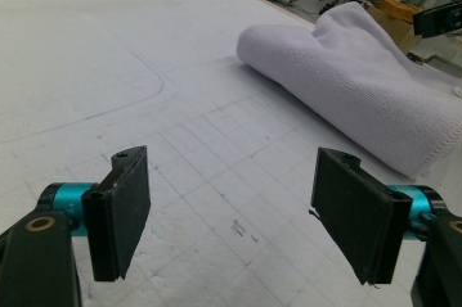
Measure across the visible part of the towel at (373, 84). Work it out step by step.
True size: about 17.3 cm
Endpoints: (282, 24), (460, 142)
Apparent size = sqrt((460 - 282)^2 + (142 - 24)^2) = 214 px
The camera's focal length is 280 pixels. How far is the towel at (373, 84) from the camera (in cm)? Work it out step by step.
Depth = focal length * true size / apparent size = 280 * 17.3 / 214 = 22.6 cm
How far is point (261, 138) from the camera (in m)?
0.205
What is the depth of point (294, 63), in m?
0.232
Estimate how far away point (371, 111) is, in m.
0.203
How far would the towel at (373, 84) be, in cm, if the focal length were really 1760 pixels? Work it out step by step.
Depth = focal length * true size / apparent size = 1760 * 17.3 / 214 = 142.3 cm
